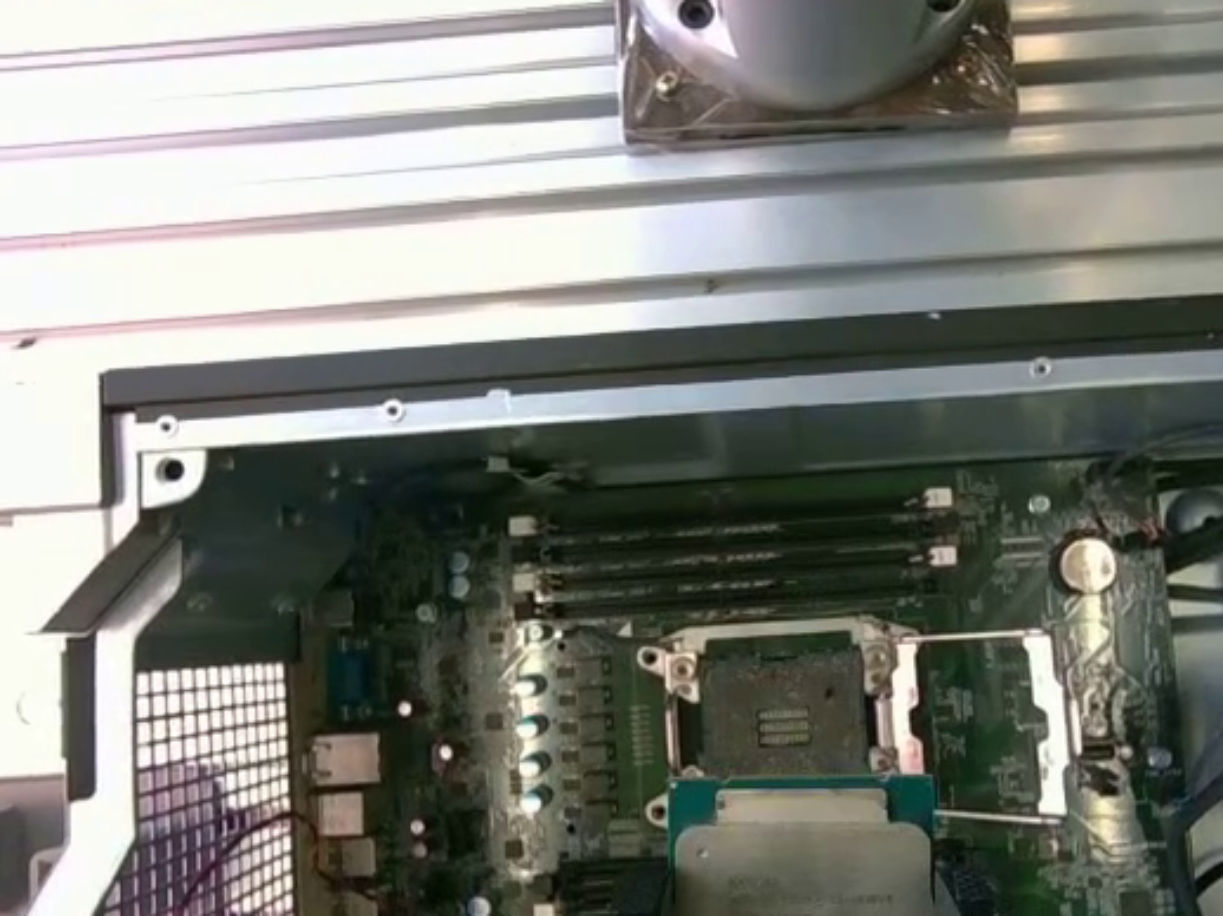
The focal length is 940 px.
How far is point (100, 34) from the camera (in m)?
0.380
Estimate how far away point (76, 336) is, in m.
0.371
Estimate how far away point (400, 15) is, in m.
0.382
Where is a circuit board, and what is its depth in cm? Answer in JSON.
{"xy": [423, 681], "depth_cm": 34.3}
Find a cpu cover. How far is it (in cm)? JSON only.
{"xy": [988, 709], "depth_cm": 33.9}
